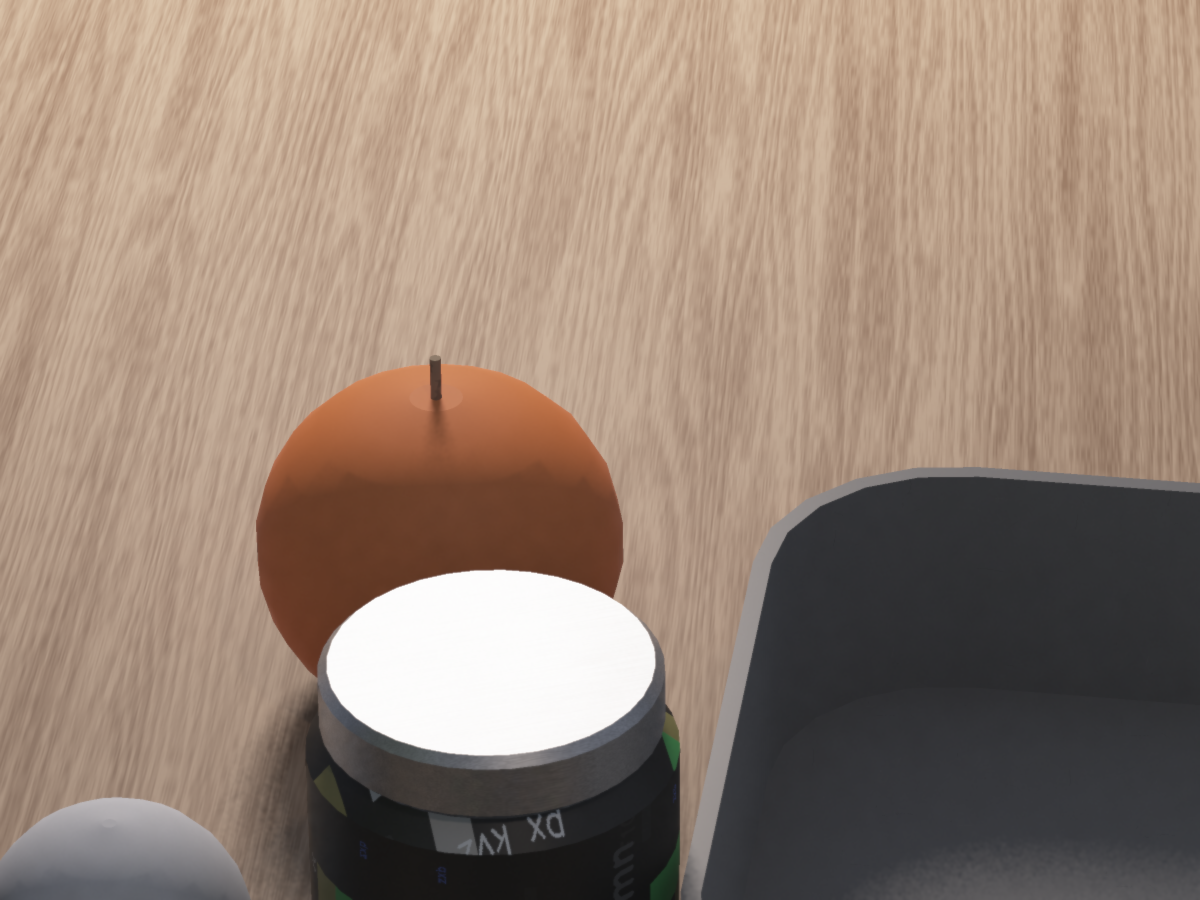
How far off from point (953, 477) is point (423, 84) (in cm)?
33.4

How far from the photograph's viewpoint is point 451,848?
3.212 feet

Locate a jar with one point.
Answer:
[493,748]

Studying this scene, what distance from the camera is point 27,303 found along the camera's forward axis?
4.328 feet

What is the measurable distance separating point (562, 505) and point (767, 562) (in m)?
0.050

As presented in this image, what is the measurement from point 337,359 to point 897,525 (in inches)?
8.25

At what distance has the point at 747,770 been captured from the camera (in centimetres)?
108.2

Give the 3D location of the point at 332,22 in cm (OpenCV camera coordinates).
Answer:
(-7.6, -12.2, 145.4)

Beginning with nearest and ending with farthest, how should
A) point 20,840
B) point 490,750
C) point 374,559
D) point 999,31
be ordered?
1. point 490,750
2. point 20,840
3. point 374,559
4. point 999,31

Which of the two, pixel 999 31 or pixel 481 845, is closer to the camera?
pixel 481 845

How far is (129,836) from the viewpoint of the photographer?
1.025 metres

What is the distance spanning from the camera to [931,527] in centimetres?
114.0

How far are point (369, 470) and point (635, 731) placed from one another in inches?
6.00

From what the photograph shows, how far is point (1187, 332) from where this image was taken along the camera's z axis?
1304 mm

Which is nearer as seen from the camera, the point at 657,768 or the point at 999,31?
the point at 657,768

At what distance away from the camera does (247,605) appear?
1198 mm

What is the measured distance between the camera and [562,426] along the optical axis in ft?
3.728

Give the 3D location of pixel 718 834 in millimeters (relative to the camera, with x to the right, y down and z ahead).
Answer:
(24, 78, 1029)
